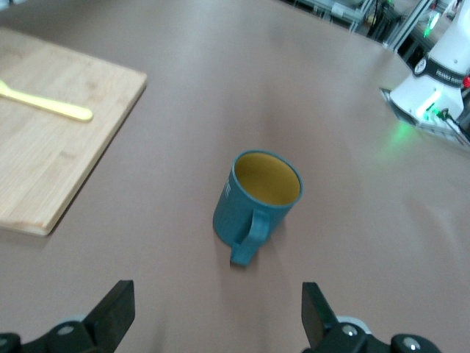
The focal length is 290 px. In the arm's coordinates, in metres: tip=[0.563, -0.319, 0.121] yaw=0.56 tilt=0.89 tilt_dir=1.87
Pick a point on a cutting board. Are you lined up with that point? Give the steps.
Cutting board: pixel (49, 151)
Where the gripper would land if lowered vertically: (184, 346)
Gap right in the image ≈ -0.184 m
Gap up in the image ≈ 0.188 m
Image right, in the arm's axes = (cos(yaw), sin(yaw)) = (cos(0.56), sin(0.56)) = (0.847, 0.531)
Image up, in the arm's axes = (-sin(yaw), cos(yaw)) = (-0.531, 0.847)
Move = gap right · image right + gap up · image up = -0.184 · (0.847, 0.531) + 0.188 · (-0.531, 0.847) = (-0.256, 0.062) m
Goal = tip + move = (0.563, -0.319) + (-0.256, 0.062) = (0.307, -0.257) m
Distance to move = √((-0.256)² + 0.062²) = 0.263 m
Lined up (within 0.02 m)? 0.263 ≥ 0.02, so no
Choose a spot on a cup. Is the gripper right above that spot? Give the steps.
Cup: pixel (263, 185)
Where the gripper would land if lowered vertically: (184, 346)
Gap right in the image ≈ 0.067 m
Gap up in the image ≈ 0.160 m
Image right, in the arm's axes = (cos(yaw), sin(yaw)) = (cos(0.56), sin(0.56)) = (0.847, 0.531)
Image up, in the arm's axes = (-sin(yaw), cos(yaw)) = (-0.531, 0.847)
Move = gap right · image right + gap up · image up = 0.067 · (0.847, 0.531) + 0.160 · (-0.531, 0.847) = (-0.028, 0.171) m
Goal = tip + move = (0.563, -0.319) + (-0.028, 0.171) = (0.535, -0.148) m
Distance to move = √((-0.028)² + 0.171²) = 0.173 m
Lined up (within 0.02 m)? 0.173 ≥ 0.02, so no
